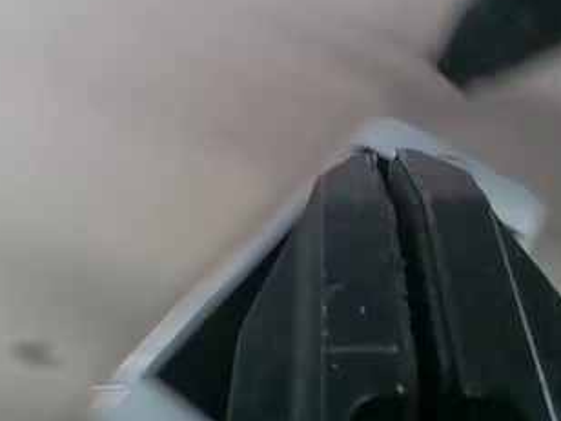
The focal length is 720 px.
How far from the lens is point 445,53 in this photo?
0.211 metres

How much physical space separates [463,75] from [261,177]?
6.8 cm

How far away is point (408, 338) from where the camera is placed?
0.205ft

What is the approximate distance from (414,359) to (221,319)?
116mm

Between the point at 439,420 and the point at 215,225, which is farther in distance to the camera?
the point at 215,225

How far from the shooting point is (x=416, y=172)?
0.260 feet

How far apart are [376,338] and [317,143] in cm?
16.1

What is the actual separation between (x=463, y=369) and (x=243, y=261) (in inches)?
5.11

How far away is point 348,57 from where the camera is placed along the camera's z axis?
24.7 cm

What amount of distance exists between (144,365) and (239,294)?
1.13 inches

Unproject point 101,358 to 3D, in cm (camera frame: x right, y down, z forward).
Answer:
(-3.9, 3.2, 16.4)

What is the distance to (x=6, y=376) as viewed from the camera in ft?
0.521

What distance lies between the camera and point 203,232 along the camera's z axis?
192 millimetres

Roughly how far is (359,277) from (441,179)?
0.018m

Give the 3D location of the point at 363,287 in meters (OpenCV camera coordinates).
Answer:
(0.008, 0.007, 0.066)

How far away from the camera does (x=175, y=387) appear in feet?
0.530

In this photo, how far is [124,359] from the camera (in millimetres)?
164

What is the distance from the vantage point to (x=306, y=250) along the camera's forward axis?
0.072 meters

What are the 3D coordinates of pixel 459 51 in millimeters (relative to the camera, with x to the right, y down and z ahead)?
(53, -47, 208)
